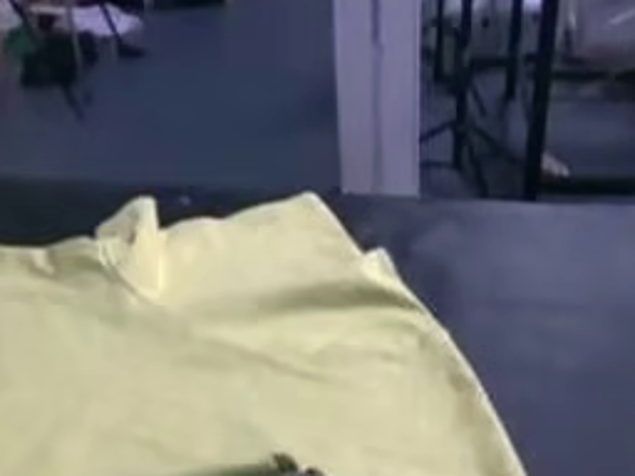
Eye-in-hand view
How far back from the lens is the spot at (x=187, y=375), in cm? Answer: approximately 35.8 cm
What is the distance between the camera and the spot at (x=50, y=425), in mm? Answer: approximately 331 mm
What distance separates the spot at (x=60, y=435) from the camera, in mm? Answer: approximately 326 mm
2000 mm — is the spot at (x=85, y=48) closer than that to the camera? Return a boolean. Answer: false
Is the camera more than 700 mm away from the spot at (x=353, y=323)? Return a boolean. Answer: false
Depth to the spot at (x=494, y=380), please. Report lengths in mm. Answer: approximately 353 mm
